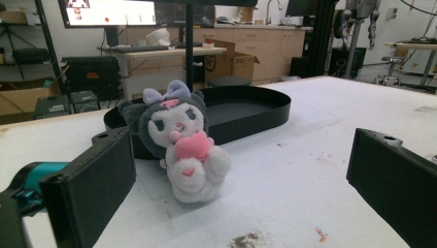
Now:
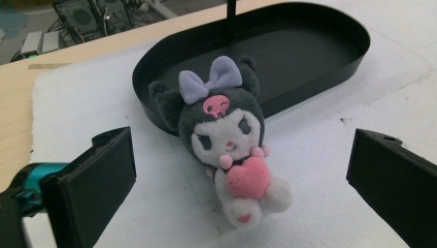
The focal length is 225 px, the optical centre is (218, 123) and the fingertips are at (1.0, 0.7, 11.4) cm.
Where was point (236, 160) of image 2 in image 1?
[183, 136]
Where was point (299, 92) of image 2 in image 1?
[241, 125]
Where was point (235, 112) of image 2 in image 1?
[183, 104]
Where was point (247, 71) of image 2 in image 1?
[196, 96]
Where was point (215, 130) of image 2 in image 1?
[168, 114]
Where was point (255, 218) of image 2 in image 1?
[198, 172]
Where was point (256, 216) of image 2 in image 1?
[199, 171]
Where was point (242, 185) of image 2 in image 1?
[187, 145]
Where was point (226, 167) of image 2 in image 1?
[174, 139]
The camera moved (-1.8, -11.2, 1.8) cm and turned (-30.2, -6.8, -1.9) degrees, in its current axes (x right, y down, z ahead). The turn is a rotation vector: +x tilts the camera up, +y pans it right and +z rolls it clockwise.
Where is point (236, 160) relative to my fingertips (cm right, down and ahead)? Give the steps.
Match in image 1: (183, 136)
Lens distortion: small
Corrected for the turn = (183, 136) rotated by (30.2, 6.8, 1.9) degrees = (210, 8)
Parallax in y = 8 - 160 = -152 px
Pixels from centre = 8 - 123 = -115 px
Depth = (focal length * move down - pixels from centre * move ahead) / parallax = (225 * (-11.2) - (-115) * 1.8) / (-152) = (-2520 - (-207)) / (-152) = -2313 / (-152) = 15.2 cm
Right of the camera = (x - centre x) * depth / focal length = (236 - 218) * 15.2 / 225 = 1.2 cm
Down from the camera = (y - centre y) * depth / focal length = (160 - 123) * 15.2 / 225 = 2.5 cm
From the fingertips = (right, down, depth) - fingertips = (1.2, 2.5, 15.2) - (1.0, 0.7, 11.4) = (0.2, 1.8, 3.8) cm
Between the fingers? no
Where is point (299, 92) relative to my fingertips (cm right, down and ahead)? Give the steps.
Match in image 1: (241, 125)
Lens distortion: small
Corrected for the turn = (241, 125) rotated by (30.2, 6.8, 1.9) degrees = (277, -5)
Parallax in y = -5 - 92 = -97 px
Pixels from centre = -5 - 123 = -128 px
Depth = (focal length * move down - pixels from centre * move ahead) / parallax = (225 * (-11.2) - (-128) * 1.8) / (-97) = (-2520 - (-230.4)) / (-97) = -2289.6 / (-97) = 23.6 cm
Right of the camera = (x - centre x) * depth / focal length = (299 - 218) * 23.6 / 225 = 8.5 cm
Down from the camera = (y - centre y) * depth / focal length = (92 - 123) * 23.6 / 225 = -3.3 cm
From the fingertips = (right, down, depth) - fingertips = (8.5, -3.3, 23.6) - (1.0, 0.7, 11.4) = (7.5, -4.0, 12.2) cm
Between the fingers? no
